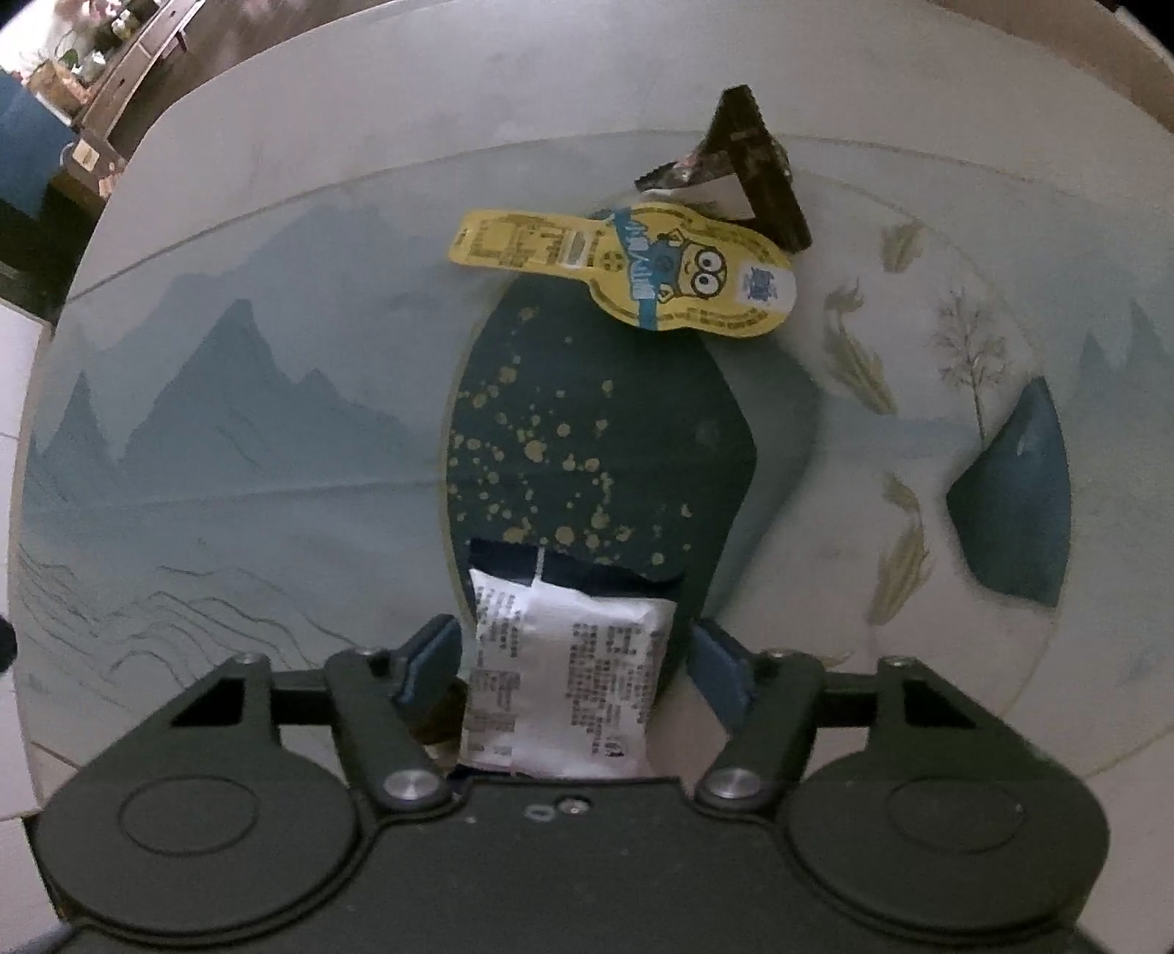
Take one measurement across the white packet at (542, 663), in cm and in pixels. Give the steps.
Actual size ≈ 5.3 cm
Endpoints: (475, 653), (657, 680)
Size in the image = √((657 − 475)² + (680 − 653)²) = 184 px
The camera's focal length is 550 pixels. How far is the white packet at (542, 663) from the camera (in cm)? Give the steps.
Depth = focal length × actual size ÷ size in the image = 550 × 5.3 ÷ 184 = 15.8 cm
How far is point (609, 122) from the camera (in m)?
0.196
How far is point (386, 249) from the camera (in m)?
0.198
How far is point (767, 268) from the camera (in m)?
0.169
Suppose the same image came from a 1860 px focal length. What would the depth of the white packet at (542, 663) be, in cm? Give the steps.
Depth = focal length × actual size ÷ size in the image = 1860 × 5.3 ÷ 184 = 53.6 cm
